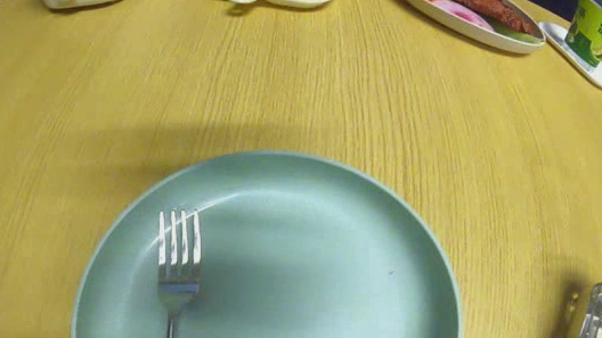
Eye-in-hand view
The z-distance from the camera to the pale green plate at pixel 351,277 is 20.5cm.
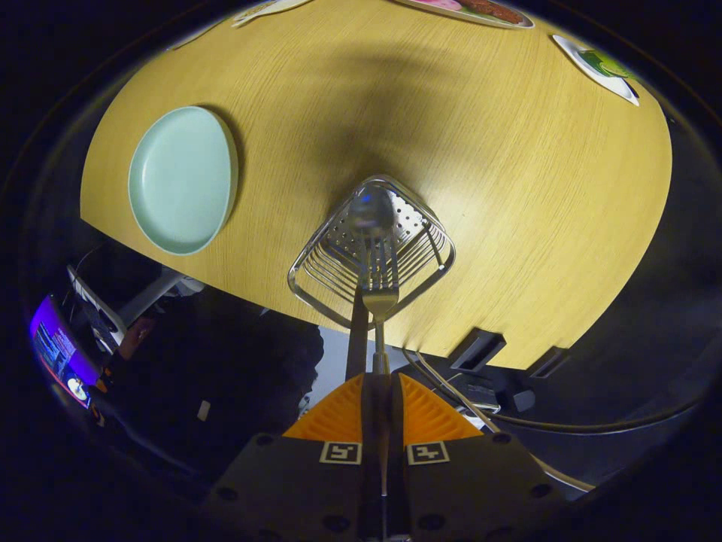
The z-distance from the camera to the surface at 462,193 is 20.3cm.
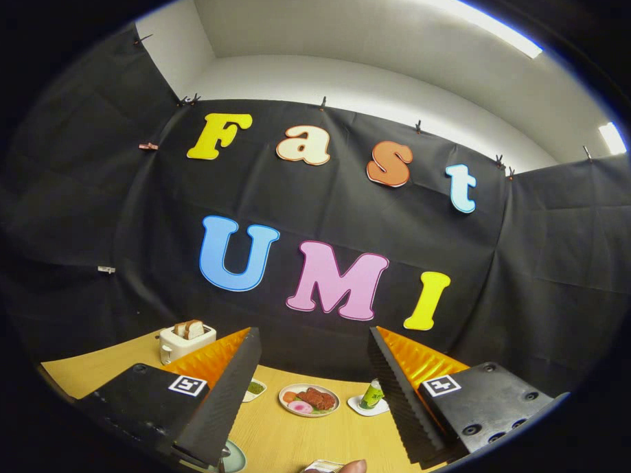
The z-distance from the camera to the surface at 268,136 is 87.5cm.
